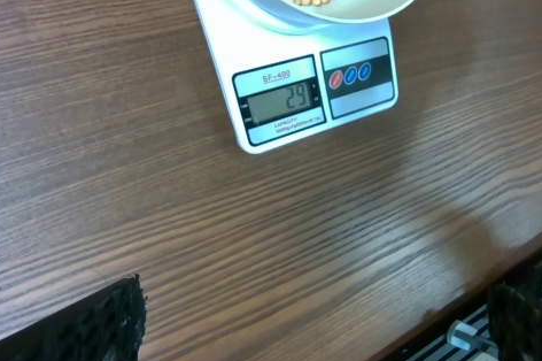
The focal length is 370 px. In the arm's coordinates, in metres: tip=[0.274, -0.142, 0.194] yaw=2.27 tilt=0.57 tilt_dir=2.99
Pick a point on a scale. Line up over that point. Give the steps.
Scale: pixel (308, 75)
Where the gripper would land: (204, 189)
Offset right in the image ≈ 0.077 m
Offset up in the image ≈ 0.088 m
Image right, in the arm's axes = (cos(yaw), sin(yaw)) = (cos(2.27), sin(2.27)) = (-0.644, 0.765)
Image up, in the arm's axes = (-sin(yaw), cos(yaw)) = (-0.765, -0.644)
Move = offset right × image right + offset up × image up = 0.077 × (-0.644, 0.765) + 0.088 × (-0.765, -0.644) = (-0.117, 0.002) m
New position = tip + move = (0.274, -0.142) + (-0.117, 0.002) = (0.157, -0.140) m
Distance to move = √((-0.117)² + 0.002²) = 0.117 m
Already lined up (within 0.02 m)? 0.117 ≥ 0.02, so no
